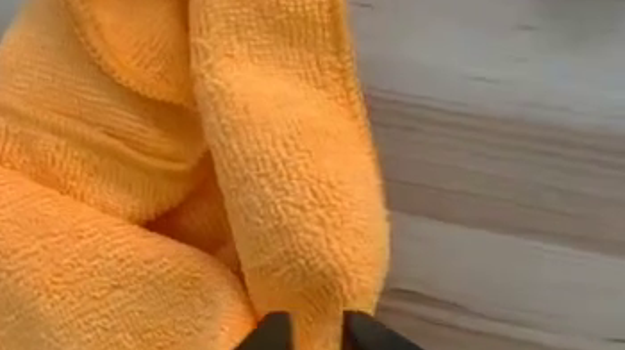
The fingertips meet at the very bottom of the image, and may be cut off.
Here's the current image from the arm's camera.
Query: Report the distance the orange towel at column 8, row 254 lies ahead of the fingertips along the gripper's heading. Give it in inches. Return JSON.
Result: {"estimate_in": 1.7}
Query: Can you confirm the orange towel at column 8, row 254 lies to the right of the end effector? Return JSON.
Result: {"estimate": false}
